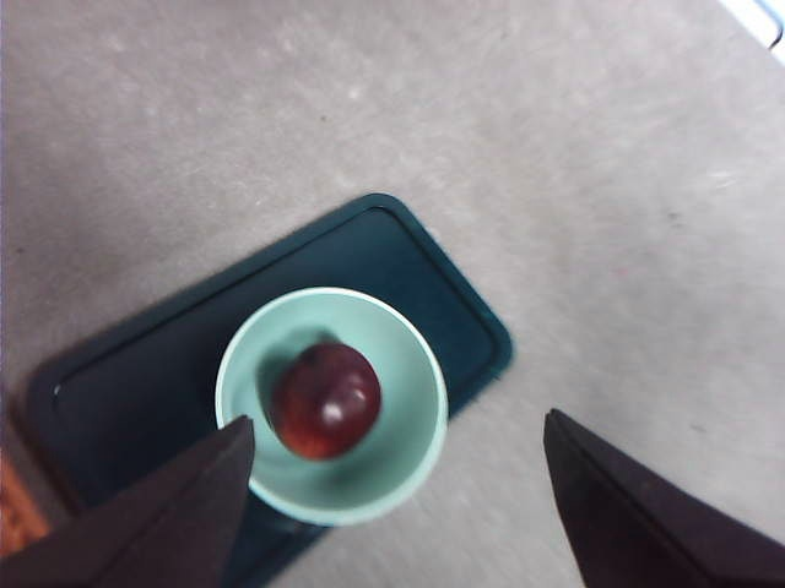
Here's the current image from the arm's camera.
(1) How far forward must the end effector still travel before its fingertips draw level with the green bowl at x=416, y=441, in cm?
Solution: The green bowl at x=416, y=441: 16.0 cm.
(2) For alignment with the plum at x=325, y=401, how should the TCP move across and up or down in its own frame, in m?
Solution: It's 0.042 m left and 0.087 m down in the gripper's frame.
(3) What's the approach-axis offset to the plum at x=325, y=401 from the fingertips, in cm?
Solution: About 15.4 cm along the axis.
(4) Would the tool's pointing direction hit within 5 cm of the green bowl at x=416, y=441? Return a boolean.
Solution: false
